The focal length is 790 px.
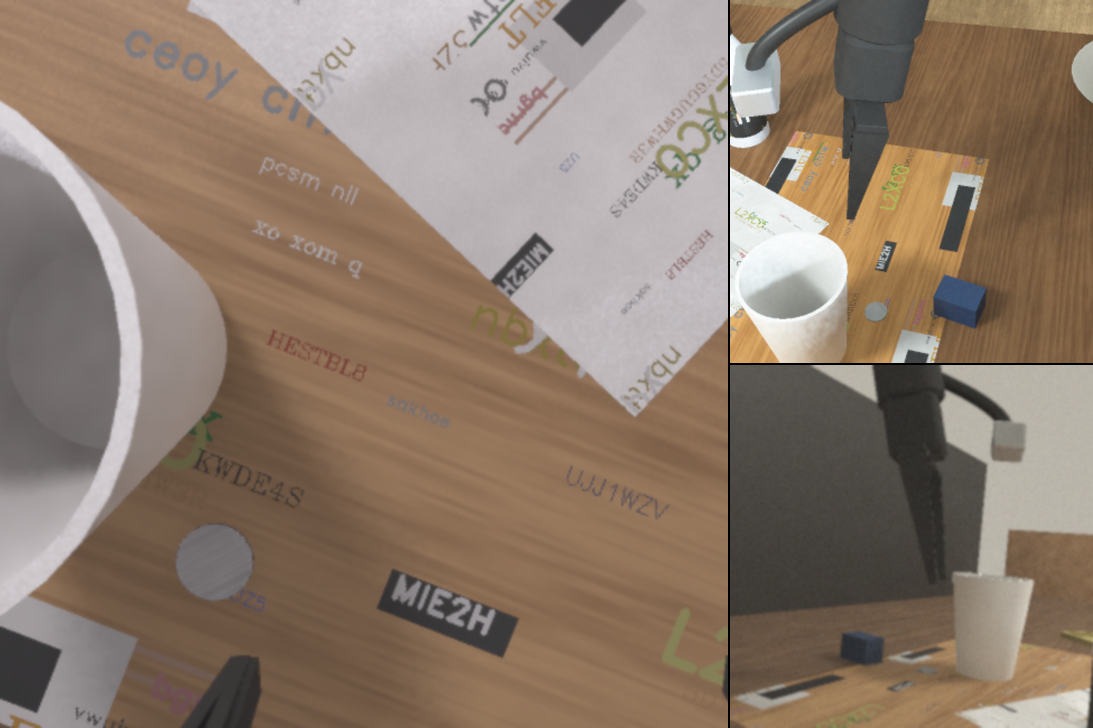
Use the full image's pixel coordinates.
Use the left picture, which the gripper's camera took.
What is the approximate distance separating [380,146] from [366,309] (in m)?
0.046

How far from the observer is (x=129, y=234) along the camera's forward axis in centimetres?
13.4

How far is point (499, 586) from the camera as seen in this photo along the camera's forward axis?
0.228 m

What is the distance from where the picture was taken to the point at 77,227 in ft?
0.687

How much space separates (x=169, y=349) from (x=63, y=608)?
0.128 metres

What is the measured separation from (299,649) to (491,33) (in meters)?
0.185

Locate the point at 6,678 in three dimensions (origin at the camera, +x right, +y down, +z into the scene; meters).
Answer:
(-0.102, 0.090, 0.238)

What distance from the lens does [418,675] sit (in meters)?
0.230

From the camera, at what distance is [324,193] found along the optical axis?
0.744 ft

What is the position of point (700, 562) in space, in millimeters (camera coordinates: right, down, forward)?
(97, 57, 223)

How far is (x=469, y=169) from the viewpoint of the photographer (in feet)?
0.733

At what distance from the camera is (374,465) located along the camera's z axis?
22.9 centimetres

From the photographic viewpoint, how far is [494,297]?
0.225m

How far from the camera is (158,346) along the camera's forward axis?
0.133m

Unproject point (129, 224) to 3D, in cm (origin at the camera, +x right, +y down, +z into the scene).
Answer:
(-4.0, -2.4, 14.0)
